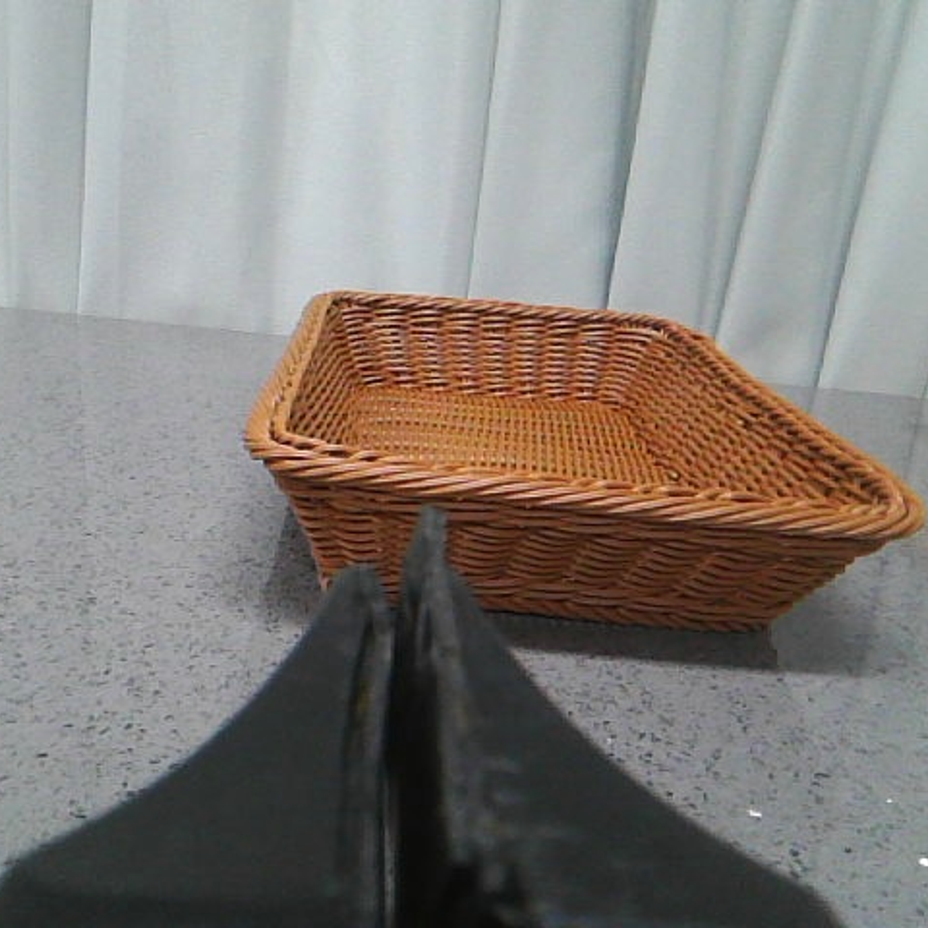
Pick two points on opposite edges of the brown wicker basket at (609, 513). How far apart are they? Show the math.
True size ≈ 23.7 cm
Opposite edges: (248, 429), (916, 497)
Size in pixels = √((916 − 248)² + (497 − 429)²) = 671 px
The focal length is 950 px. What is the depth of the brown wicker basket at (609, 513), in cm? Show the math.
Depth = focal length × true size ÷ size in pixels = 950 × 23.7 ÷ 671 = 33.6 cm
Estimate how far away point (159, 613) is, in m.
0.340
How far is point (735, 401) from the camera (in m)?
0.482
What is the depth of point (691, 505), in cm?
31.1
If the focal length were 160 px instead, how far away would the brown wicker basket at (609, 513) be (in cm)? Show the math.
Depth = focal length × true size ÷ size in pixels = 160 × 23.7 ÷ 671 = 5.7 cm
